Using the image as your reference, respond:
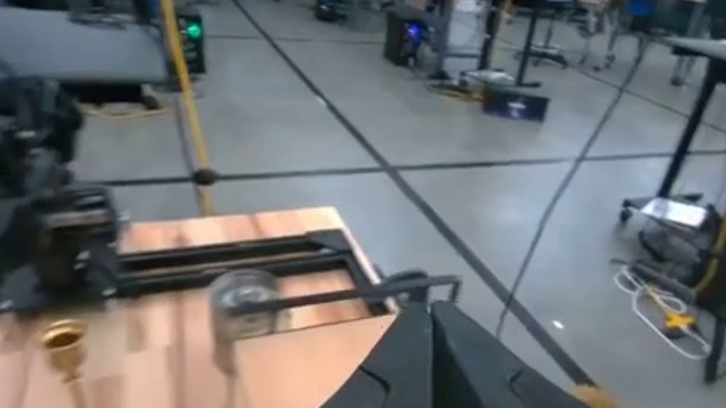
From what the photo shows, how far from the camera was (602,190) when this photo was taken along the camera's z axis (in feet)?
10.654

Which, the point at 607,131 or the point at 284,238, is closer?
the point at 284,238

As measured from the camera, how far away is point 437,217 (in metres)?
2.750

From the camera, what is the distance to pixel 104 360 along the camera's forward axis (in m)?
0.562

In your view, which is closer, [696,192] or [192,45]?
[696,192]

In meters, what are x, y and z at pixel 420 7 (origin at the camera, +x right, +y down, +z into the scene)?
(0.594, -2.012, 5.407)

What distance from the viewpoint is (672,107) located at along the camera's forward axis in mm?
5091

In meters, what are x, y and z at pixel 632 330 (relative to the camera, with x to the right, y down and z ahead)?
(1.102, 0.517, 2.041)

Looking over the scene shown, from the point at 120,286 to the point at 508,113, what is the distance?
13.901 ft

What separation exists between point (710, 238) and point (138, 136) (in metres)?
3.258

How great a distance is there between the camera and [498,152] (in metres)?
3.692

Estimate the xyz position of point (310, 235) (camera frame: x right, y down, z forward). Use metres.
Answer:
(-0.080, 0.048, 0.794)

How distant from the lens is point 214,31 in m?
5.860

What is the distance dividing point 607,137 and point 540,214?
1.729 metres

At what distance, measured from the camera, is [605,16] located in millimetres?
6110

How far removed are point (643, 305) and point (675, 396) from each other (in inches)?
21.24

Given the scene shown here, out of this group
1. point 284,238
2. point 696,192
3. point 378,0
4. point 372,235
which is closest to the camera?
point 284,238

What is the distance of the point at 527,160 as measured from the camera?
3.612 m

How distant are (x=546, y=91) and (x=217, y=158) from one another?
3314 mm

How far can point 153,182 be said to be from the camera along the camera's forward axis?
2.826 metres

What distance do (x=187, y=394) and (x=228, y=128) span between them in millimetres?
3224

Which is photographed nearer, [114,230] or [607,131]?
[114,230]

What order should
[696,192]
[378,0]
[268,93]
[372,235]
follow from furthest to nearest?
1. [378,0]
2. [268,93]
3. [696,192]
4. [372,235]
